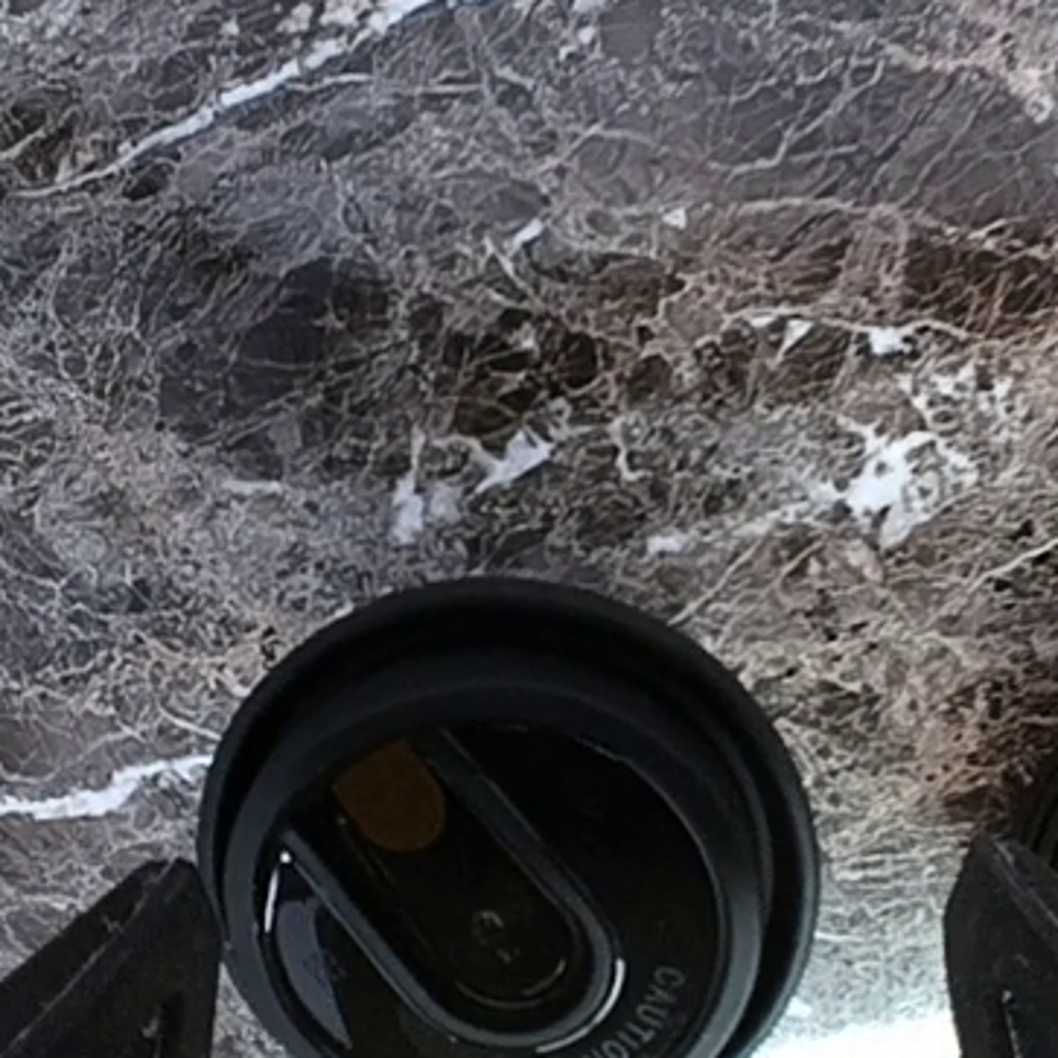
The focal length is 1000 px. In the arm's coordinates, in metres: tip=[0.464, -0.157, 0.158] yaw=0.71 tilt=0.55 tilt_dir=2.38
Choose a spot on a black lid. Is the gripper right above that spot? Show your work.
Black lid: pixel (505, 837)
Going straight down, the gripper lands at: (594, 851)
Error right in the image ~ -0.011 m
Error up in the image ~ 0.003 m
Image right, in the arm's axes = (cos(yaw), sin(yaw)) = (cos(0.71), sin(0.71)) = (0.758, 0.652)
Image up, in the arm's axes = (-sin(yaw), cos(yaw)) = (-0.652, 0.758)
Move = error right * image right + error up * image up = -0.011 * (0.758, 0.652) + 0.003 * (-0.652, 0.758) = (-0.010, -0.005) m
Goal = tip + move = (0.464, -0.157) + (-0.010, -0.005) = (0.454, -0.162) m
Distance to move = sqrt((-0.010)**2 + (-0.005)**2) = 0.011 m
Lined up (within 0.02 m)? 0.011 < 0.02, so yes
